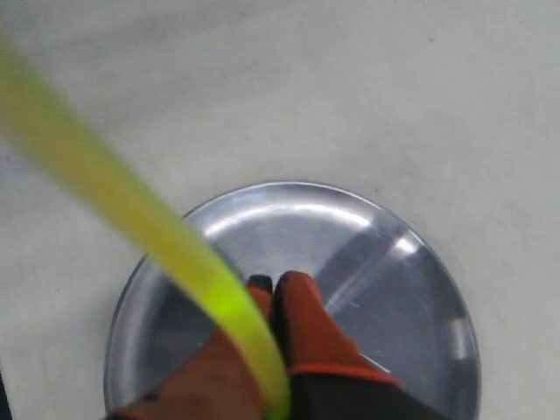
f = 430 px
How far from the camera would you say the spot at pixel x=52, y=395 is? Measure in metres. No need to be exact.
About 0.29 m
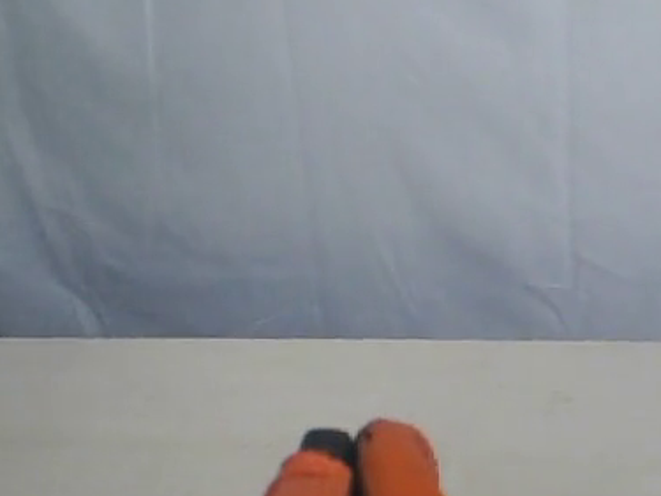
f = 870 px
How far from the camera would you say the spot at pixel x=150, y=276 is? Measure in metres. No need to be exact.
About 0.93 m
